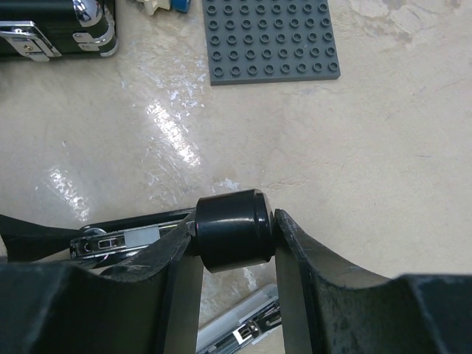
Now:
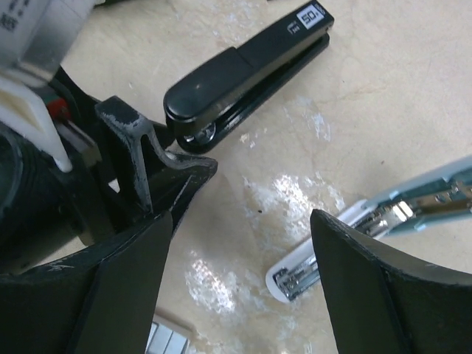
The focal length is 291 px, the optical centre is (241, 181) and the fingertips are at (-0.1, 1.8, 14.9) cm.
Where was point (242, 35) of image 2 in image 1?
[183, 113]
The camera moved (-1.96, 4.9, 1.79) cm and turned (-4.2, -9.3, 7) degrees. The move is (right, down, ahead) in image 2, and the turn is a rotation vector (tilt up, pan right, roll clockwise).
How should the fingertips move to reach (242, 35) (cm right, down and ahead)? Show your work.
Same point in image 1: (183, 113)
Lens distortion: small
With the camera's turn undone = (183, 113) rotated by (4.2, 9.3, -7) degrees = (221, 97)
Disparity in y = 97 - 35 = 62 px
Pixels from centre = 97 - 181 = -84 px
Depth = (focal length * move down - pixels from centre * move ahead) / disparity = (291 * 4.9 - (-84) * 1.79) / 62 = (1425.9 - (-150.36)) / 62 = 1576.26 / 62 = 25.4 cm
Right of the camera ~ 0.0 cm
Down from the camera ~ -12.9 cm
From the fingertips = (right, down, depth) - fingertips = (0.0, -12.9, 25.4) - (-0.1, 1.8, 14.9) = (0.1, -14.7, 10.5) cm
Would the fingertips close on that exact spot? no
